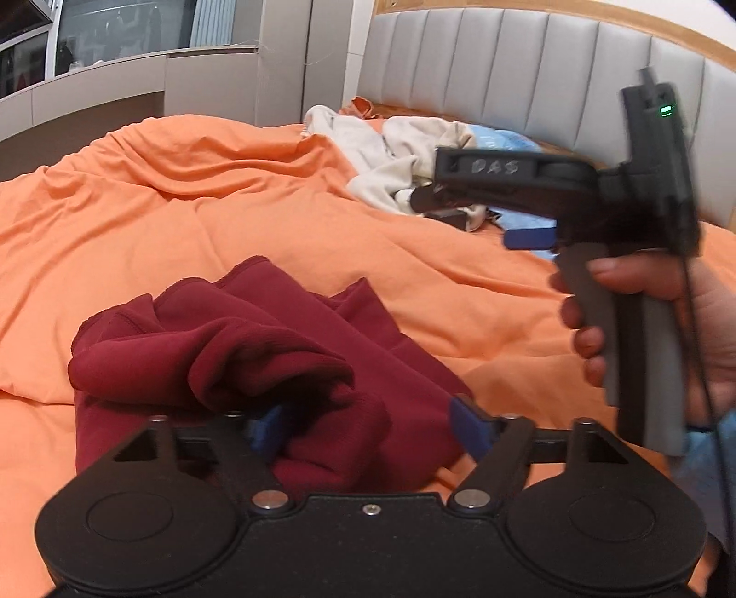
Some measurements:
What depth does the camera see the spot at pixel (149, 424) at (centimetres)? Close to 8.5 cm.
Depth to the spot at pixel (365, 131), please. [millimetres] Depth: 756 mm.
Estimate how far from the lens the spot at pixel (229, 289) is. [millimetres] The depth is 303 mm.
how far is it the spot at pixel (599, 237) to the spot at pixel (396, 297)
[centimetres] Somewhere around 22.4 cm.
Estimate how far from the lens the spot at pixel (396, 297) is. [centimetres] Its depth is about 34.8 cm.
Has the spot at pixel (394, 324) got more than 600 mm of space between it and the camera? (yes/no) no
